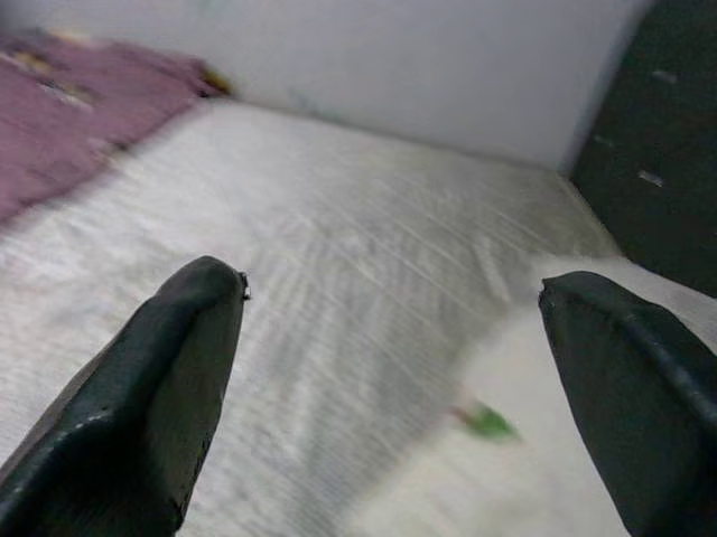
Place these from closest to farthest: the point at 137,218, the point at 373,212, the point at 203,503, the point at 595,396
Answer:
1. the point at 595,396
2. the point at 203,503
3. the point at 137,218
4. the point at 373,212

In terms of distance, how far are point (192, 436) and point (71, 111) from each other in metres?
1.19

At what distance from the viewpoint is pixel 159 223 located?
2.525 feet

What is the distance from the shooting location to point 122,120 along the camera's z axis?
3.398 ft

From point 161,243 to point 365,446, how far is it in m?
0.46

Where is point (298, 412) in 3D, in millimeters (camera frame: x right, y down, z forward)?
(-67, 165, 508)

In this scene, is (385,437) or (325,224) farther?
(325,224)

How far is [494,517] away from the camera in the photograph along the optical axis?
32.2 centimetres

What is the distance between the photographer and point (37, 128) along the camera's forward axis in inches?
36.78

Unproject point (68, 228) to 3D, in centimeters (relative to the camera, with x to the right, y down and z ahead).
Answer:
(-45.4, -5.6, 71.2)

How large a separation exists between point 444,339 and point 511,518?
344 mm

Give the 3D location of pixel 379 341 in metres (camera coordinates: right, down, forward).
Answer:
(0.029, 0.106, 0.627)

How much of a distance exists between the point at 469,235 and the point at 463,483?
63.5cm

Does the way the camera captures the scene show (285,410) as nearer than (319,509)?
No

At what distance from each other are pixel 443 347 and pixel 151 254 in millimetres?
457

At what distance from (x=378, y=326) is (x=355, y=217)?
0.30 m

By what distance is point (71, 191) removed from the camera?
0.80m

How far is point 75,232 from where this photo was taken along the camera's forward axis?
71.0 centimetres

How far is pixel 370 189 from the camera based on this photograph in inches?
39.66

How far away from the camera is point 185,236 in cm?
74.8

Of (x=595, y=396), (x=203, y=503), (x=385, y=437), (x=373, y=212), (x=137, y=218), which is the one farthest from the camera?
(x=373, y=212)

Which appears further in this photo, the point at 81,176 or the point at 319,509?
the point at 81,176

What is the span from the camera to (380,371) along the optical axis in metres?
0.58
